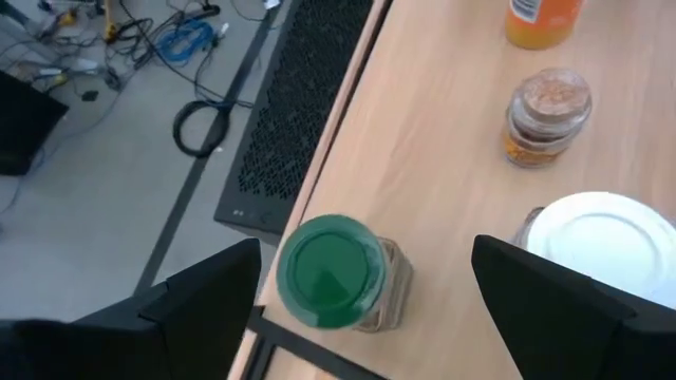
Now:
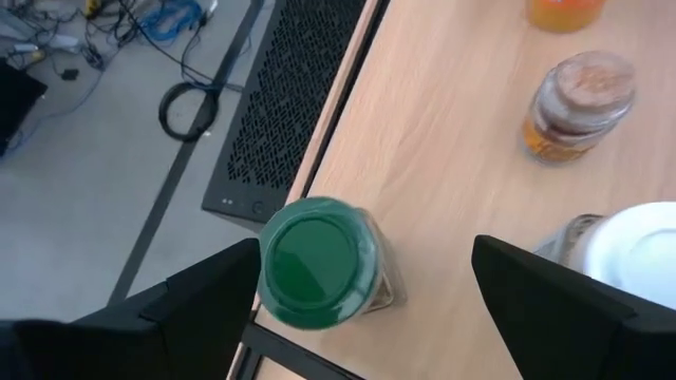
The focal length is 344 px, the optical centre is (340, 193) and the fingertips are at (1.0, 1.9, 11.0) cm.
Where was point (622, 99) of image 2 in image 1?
[578, 109]
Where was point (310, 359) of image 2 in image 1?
[318, 350]
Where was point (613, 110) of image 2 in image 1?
[573, 118]
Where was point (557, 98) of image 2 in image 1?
[524, 110]
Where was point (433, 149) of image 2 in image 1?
[423, 157]
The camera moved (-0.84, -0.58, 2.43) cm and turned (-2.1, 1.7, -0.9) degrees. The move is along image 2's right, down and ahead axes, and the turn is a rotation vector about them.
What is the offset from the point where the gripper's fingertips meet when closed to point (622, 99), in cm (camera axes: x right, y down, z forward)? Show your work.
Same point in image 1: (578, 109)
Lens distortion: small
Corrected for the turn = (578, 109) rotated by (2.1, -1.7, 0.9) degrees = (567, 101)
Parallax in x = 567 - 622 = -55 px
Pixels from centre = 567 - 340 = 227 px
Depth = (focal length · move right - pixels from centre · move ahead) / parallax = (344 · (-0.84) - 227 · 2.43) / (-55) = (-288.96 - 551.61) / (-55) = -840.57 / (-55) = 15.3 cm
Right of the camera ≈ 12.7 cm
Down from the camera ≈ -4.3 cm
Offset = (right, down, depth) - fingertips = (12.7, -4.3, 15.3) - (1.0, 1.9, 11.0) = (11.7, -6.2, 4.3) cm
Is that point where the fingertips would close? no
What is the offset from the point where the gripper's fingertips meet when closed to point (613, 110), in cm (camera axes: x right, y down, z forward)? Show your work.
Same point in image 1: (573, 118)
Lens distortion: small
Corrected for the turn = (573, 118) rotated by (2.1, -1.7, 0.9) degrees = (561, 110)
Parallax in x = 561 - 613 = -52 px
Pixels from centre = 561 - 340 = 221 px
Depth = (focal length · move right - pixels from centre · move ahead) / parallax = (344 · (-0.84) - 221 · 2.43) / (-52) = (-288.96 - 537.03) / (-52) = -825.99 / (-52) = 15.9 cm
Right of the camera ≈ 12.8 cm
Down from the camera ≈ -3.9 cm
Offset = (right, down, depth) - fingertips = (12.8, -3.9, 15.9) - (1.0, 1.9, 11.0) = (11.8, -5.8, 4.9) cm
Is that point where the fingertips would close? no
